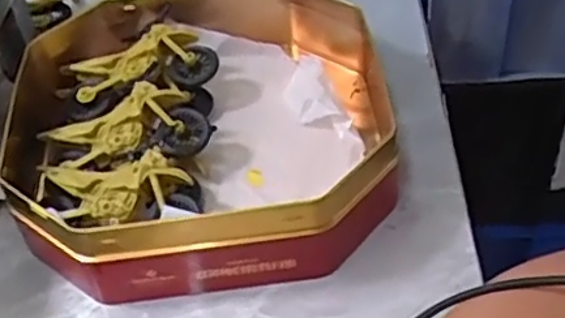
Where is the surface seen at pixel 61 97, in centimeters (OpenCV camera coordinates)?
(-17.4, -4.9, 60.7)

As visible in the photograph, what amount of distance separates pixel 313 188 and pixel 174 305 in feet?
0.445

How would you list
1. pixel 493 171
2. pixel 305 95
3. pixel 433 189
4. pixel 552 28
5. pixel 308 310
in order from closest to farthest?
pixel 308 310 < pixel 433 189 < pixel 305 95 < pixel 552 28 < pixel 493 171

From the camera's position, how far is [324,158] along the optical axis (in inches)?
21.61

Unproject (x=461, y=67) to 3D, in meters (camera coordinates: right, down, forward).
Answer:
(0.171, -0.088, 0.715)

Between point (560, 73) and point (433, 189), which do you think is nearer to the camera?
point (433, 189)

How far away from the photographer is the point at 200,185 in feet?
1.747

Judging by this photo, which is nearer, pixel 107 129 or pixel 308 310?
pixel 308 310

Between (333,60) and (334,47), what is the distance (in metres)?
0.011

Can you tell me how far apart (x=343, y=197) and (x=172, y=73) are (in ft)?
0.661

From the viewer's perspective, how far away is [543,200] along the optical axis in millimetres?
869

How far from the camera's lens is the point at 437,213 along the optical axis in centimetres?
50.2

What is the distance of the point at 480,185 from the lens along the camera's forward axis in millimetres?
853

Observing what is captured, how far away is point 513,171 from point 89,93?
494 millimetres

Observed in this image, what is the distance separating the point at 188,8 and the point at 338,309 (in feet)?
0.968

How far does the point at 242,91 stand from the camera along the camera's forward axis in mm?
612

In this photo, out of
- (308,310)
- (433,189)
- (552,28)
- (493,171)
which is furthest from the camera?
(493,171)

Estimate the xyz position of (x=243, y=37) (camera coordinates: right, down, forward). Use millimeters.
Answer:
(-32, -101, 628)

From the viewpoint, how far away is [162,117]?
1.733 ft

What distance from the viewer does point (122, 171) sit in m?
0.497

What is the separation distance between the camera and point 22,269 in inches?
19.75

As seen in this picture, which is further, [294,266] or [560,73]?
[560,73]

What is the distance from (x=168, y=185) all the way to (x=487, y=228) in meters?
0.513
